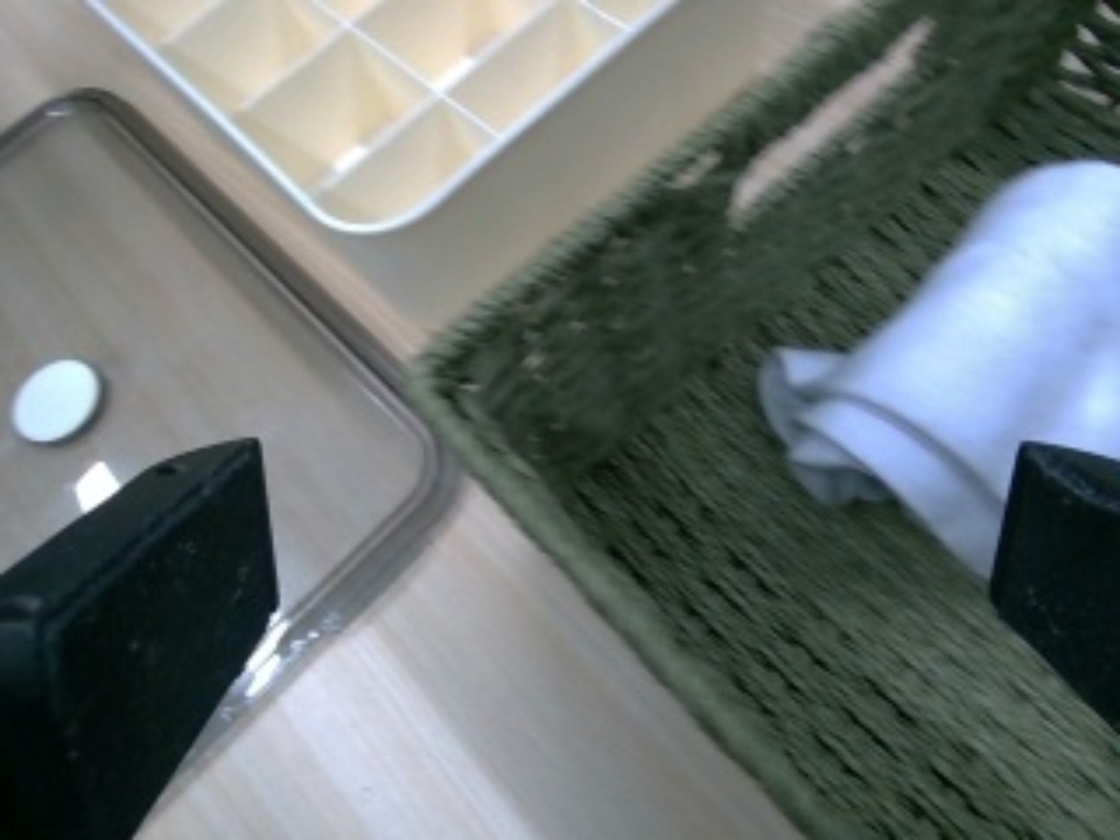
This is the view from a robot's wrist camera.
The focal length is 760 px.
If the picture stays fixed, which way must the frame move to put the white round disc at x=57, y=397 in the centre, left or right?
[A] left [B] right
A

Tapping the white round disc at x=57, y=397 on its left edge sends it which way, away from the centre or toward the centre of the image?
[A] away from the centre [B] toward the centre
B

